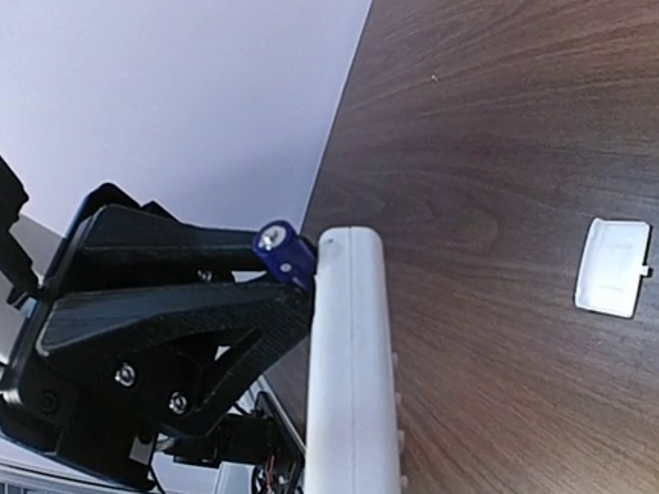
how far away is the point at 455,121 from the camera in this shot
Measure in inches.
Roughly 16.9 inches.
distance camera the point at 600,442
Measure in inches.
Roughly 8.6 inches.
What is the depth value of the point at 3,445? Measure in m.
Roughly 0.691 metres.
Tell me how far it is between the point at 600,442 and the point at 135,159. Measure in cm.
Roughly 68.6 centimetres.
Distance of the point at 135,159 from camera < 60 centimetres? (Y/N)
N.
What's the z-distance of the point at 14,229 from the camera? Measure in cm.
Roughly 14.7 centimetres.
